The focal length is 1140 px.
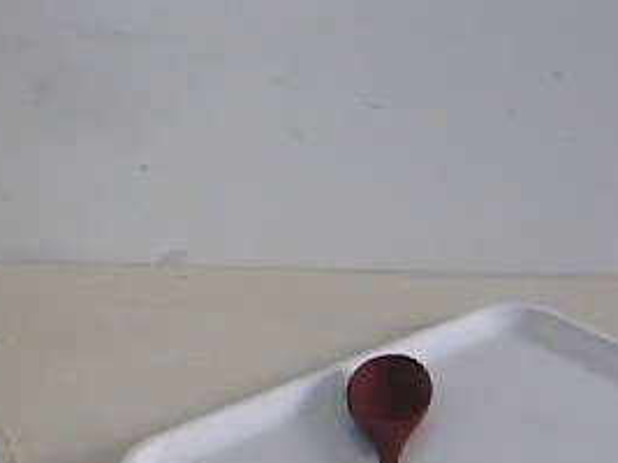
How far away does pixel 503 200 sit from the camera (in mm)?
671

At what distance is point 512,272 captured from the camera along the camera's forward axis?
689 mm

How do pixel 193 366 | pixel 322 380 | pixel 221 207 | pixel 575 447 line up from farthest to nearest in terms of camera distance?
pixel 221 207, pixel 193 366, pixel 322 380, pixel 575 447

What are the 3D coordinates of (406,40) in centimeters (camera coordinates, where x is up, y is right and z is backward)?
(10.6, 5.4, -64.1)

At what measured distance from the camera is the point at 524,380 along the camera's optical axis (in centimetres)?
57.1

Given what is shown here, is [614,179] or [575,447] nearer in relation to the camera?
[575,447]

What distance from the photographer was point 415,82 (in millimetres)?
650

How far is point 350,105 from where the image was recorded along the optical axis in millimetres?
664

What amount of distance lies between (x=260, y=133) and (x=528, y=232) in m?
0.170

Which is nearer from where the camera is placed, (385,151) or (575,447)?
(575,447)

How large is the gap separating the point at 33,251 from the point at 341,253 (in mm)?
206

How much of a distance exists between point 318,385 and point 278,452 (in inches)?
2.08

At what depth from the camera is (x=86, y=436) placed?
21.56 inches

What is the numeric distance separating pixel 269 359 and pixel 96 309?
12.8cm

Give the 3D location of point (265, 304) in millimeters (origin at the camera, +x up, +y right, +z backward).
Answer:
(-43, -26, -671)

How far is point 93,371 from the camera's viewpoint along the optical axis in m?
0.608

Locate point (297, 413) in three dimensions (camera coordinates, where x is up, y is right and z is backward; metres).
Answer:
(-0.089, -0.006, -0.552)

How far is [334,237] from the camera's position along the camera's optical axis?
0.701 metres

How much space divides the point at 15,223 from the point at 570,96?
0.358 metres

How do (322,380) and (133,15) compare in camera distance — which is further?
(133,15)

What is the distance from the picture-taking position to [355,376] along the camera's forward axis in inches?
21.53

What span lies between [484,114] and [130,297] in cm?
23.7

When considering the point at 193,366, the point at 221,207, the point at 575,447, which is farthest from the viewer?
the point at 221,207
